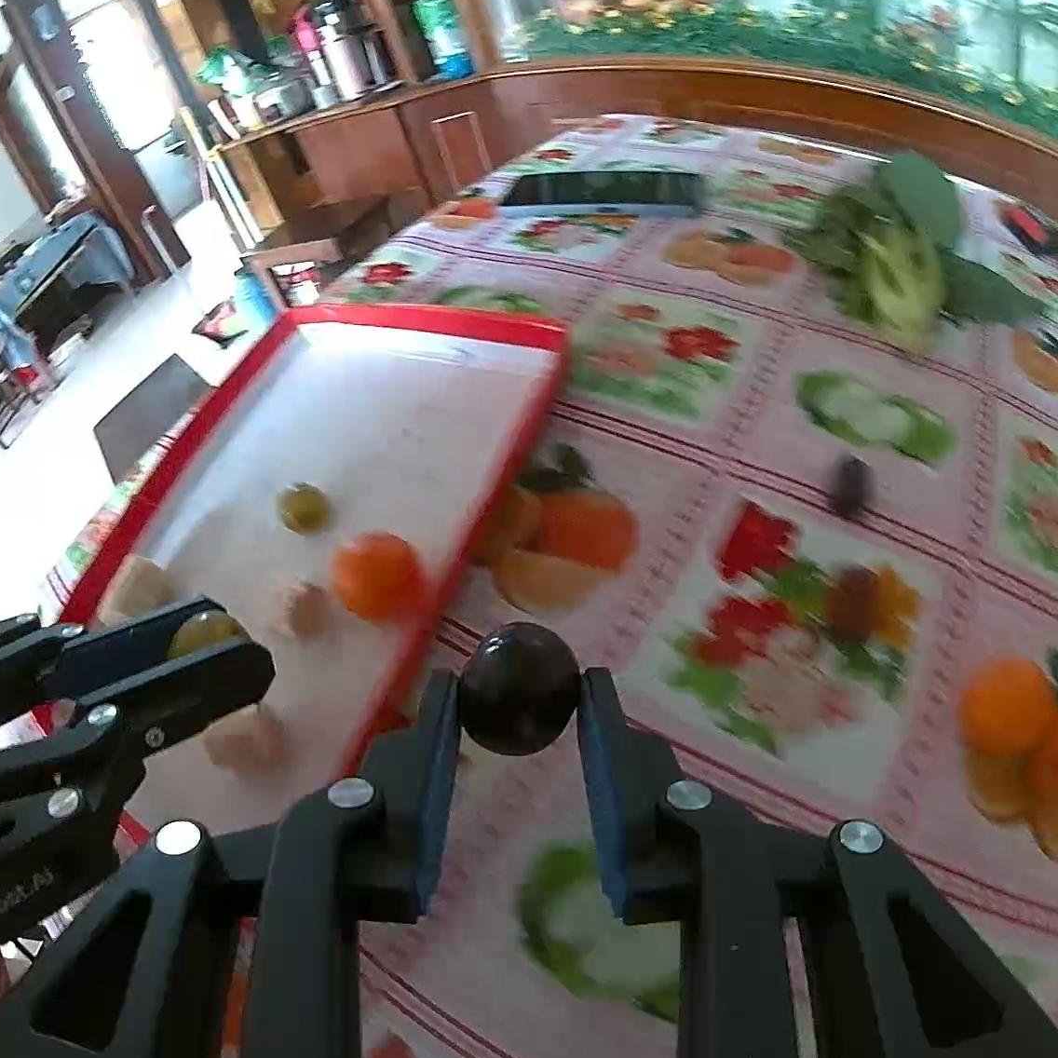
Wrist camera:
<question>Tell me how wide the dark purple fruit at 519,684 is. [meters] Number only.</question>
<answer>0.024</answer>
